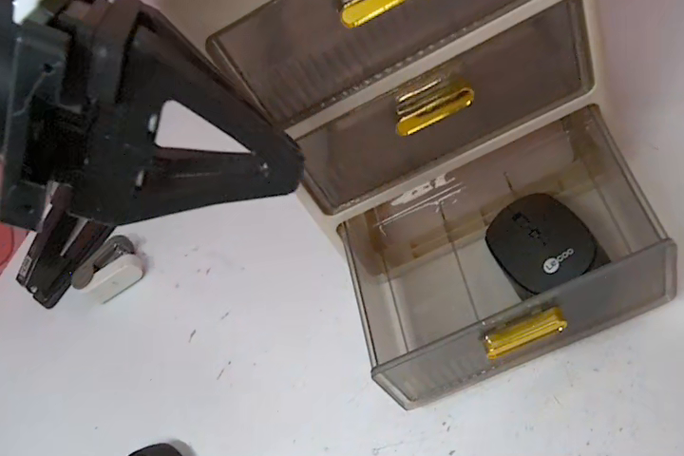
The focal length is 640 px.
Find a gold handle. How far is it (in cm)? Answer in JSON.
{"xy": [512, 337], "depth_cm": 39.8}
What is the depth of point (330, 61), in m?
0.366
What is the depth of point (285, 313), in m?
0.535
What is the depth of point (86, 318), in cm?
63.1
